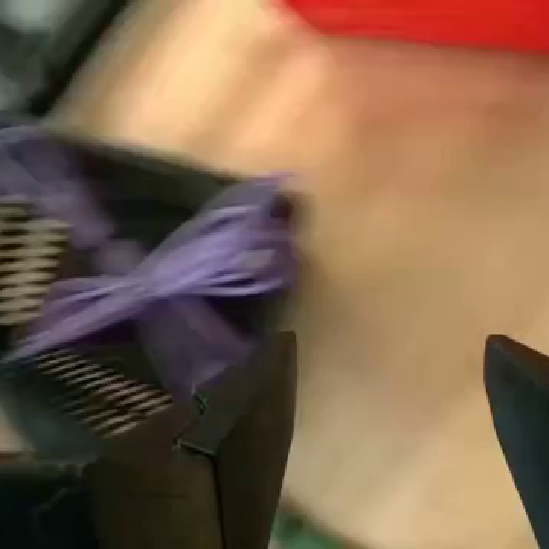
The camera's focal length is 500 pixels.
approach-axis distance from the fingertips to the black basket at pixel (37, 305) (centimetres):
13
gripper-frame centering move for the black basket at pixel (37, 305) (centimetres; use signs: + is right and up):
-16, -4
